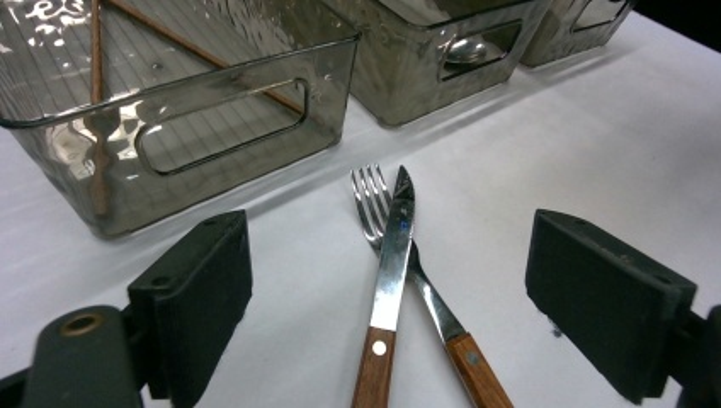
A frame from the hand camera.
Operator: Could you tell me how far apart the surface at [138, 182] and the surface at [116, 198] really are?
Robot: Roughly 1.2 cm.
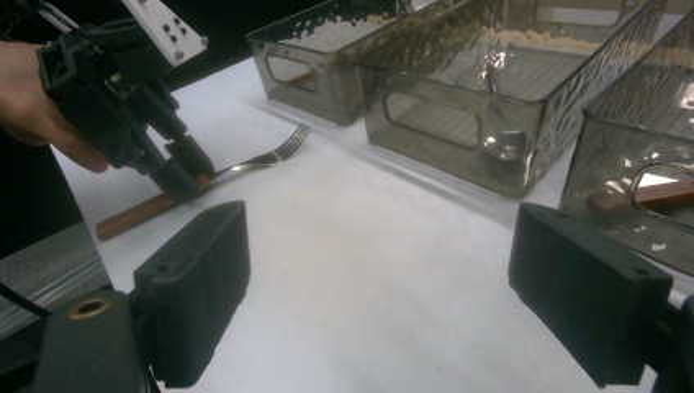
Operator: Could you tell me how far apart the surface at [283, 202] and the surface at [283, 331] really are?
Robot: Roughly 11.5 cm.
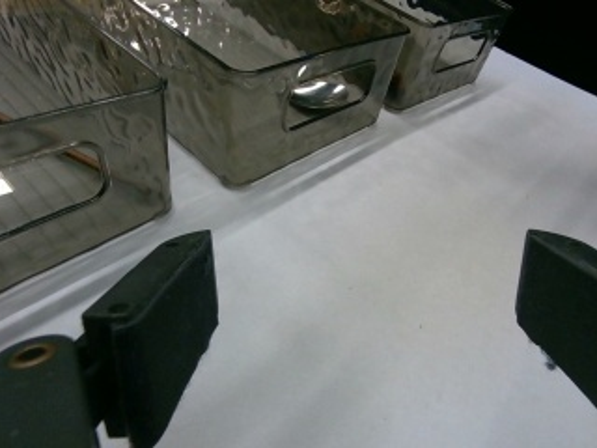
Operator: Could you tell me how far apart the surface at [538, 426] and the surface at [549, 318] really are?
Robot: Roughly 13.4 cm.
